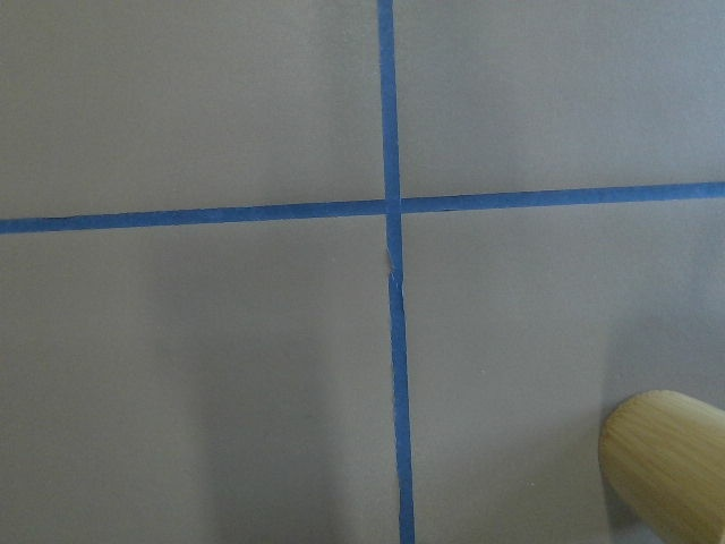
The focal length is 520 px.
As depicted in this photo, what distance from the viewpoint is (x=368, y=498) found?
351 mm

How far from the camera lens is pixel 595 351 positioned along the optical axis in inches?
13.61

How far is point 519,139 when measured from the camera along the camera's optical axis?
34.8 centimetres

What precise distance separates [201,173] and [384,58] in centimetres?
14.6

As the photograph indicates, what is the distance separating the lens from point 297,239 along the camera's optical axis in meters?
0.35

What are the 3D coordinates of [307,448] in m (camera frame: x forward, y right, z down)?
(0.352, -0.038, 0.120)

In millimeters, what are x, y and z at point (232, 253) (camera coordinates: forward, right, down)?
(354, -89, -11)

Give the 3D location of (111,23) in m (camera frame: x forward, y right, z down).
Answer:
(0.358, -0.173, -0.169)

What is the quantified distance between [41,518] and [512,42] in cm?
45.5

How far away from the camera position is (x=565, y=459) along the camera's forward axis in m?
0.35

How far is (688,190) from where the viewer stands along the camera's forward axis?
0.34 metres

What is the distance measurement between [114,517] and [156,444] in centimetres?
5.8

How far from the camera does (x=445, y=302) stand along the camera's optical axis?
349mm

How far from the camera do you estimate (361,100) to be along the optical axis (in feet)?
1.15

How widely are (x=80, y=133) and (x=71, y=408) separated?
18.9 cm

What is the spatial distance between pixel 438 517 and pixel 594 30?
0.34 m

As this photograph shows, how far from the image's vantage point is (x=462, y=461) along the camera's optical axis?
1.143 feet

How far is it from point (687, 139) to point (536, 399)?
7.79 inches
